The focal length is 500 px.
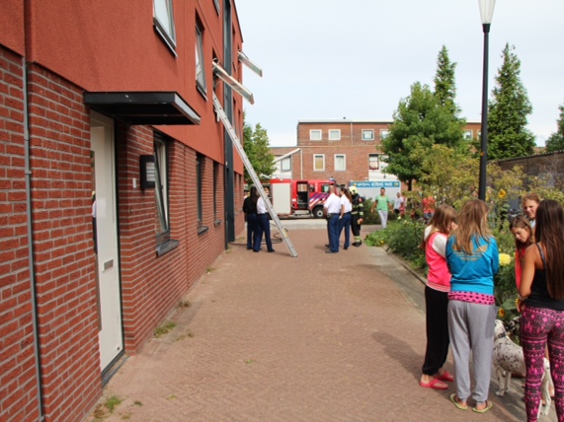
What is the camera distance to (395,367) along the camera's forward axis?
4960 millimetres

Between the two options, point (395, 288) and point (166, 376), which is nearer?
point (166, 376)

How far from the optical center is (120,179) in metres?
5.08

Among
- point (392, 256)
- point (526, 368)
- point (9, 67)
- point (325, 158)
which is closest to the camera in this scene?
point (9, 67)

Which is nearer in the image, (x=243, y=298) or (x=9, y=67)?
(x=9, y=67)

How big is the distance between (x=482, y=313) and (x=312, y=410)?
1.55 m

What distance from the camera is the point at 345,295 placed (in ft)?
27.1

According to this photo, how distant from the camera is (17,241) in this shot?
2.88 m

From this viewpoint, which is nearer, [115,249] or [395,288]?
[115,249]

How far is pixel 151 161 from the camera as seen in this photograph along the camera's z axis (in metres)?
5.61

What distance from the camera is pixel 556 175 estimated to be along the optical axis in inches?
298

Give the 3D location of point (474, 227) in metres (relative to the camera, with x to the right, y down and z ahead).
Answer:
(1.51, 0.13, 3.87)

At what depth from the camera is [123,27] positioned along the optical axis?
4.83m

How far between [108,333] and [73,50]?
2582 mm

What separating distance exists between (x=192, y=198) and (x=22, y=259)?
6009 mm

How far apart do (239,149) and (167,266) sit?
6589 mm

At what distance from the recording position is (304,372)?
4778 millimetres

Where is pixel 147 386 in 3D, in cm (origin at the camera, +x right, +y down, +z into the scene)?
(-119, 157, 443)

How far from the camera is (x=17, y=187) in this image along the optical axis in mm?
2885

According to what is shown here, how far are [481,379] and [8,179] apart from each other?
3635mm

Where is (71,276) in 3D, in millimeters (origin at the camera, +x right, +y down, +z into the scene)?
(-1519, 474, 3614)

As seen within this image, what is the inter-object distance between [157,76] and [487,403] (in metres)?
4.94

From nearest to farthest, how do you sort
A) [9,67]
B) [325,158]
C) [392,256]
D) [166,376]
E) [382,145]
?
[9,67], [166,376], [392,256], [382,145], [325,158]
